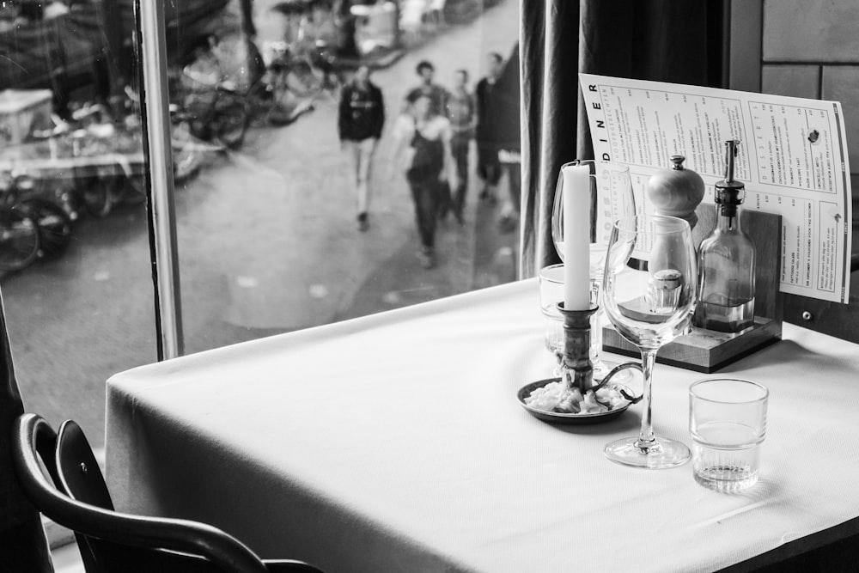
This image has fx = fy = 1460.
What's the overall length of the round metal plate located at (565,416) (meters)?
0.096 m
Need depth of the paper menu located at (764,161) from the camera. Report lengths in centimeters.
144.6 cm
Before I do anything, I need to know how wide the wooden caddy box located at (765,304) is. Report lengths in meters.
0.181 m
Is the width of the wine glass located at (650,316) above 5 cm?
Yes
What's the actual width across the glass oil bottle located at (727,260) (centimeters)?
5.4 cm
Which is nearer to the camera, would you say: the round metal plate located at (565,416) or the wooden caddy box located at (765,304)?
The round metal plate
